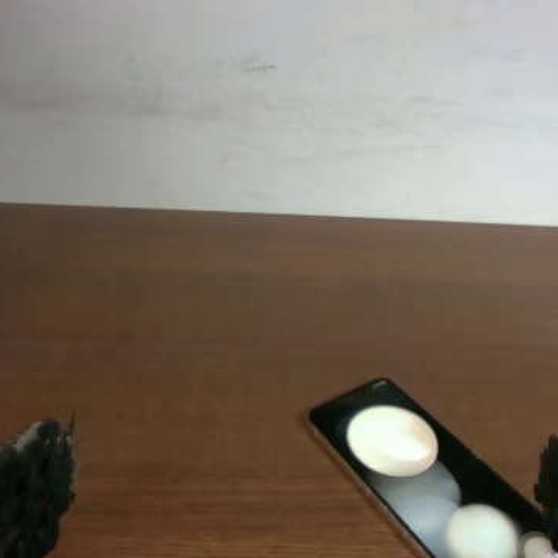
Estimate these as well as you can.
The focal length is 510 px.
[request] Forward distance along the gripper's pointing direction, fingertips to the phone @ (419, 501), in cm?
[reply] Still 13.0 centimeters.
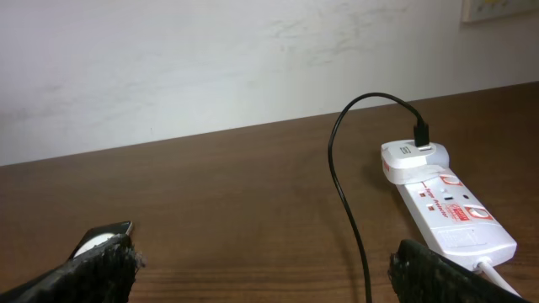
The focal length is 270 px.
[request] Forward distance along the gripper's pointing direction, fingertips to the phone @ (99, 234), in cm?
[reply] Still 24.0 centimeters.
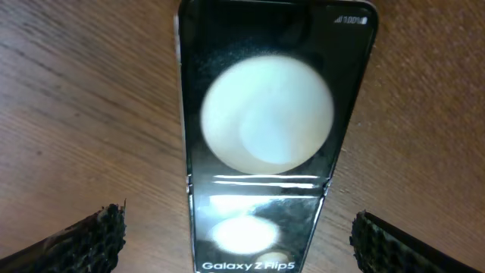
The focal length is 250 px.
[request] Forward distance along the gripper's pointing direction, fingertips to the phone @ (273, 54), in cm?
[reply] Still 3.2 centimeters.
